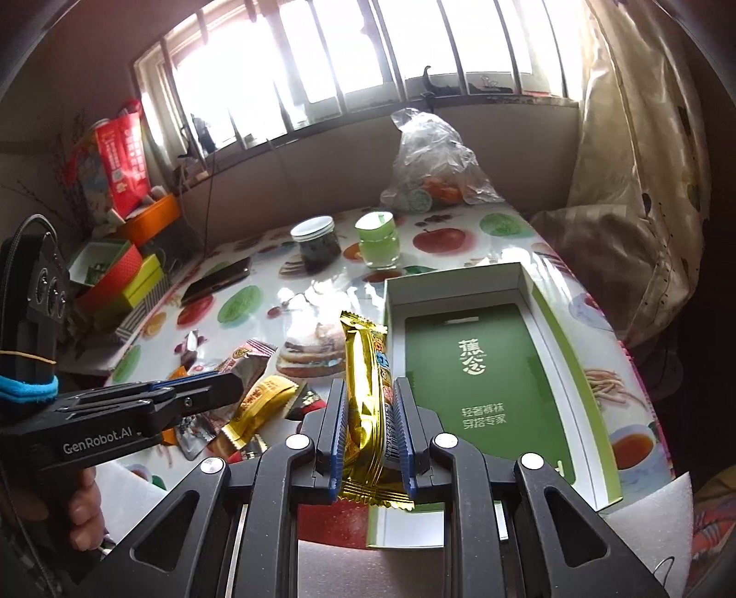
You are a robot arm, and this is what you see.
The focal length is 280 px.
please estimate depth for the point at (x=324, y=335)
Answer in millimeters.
310
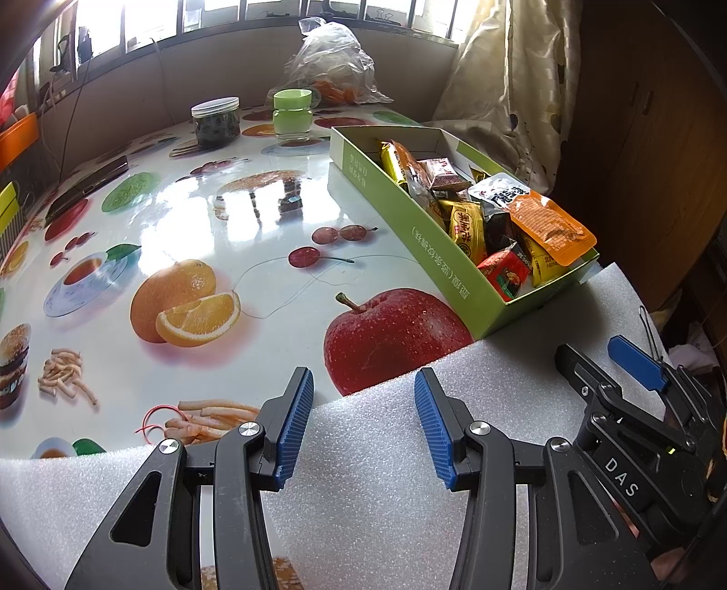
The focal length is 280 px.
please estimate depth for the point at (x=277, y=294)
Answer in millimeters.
157
